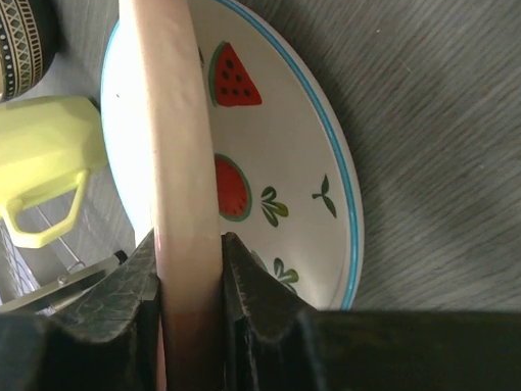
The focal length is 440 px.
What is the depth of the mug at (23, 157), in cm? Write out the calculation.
True size ≈ 10.6 cm
Endpoints: (13, 103), (40, 246)
Apparent size = sqrt((40 - 13)^2 + (246 - 103)^2) = 146 px
Depth = focal length * true size / apparent size = 440 * 10.6 / 146 = 31.9 cm
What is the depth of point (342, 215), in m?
0.182
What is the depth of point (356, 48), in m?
0.163
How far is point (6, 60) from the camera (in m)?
0.318
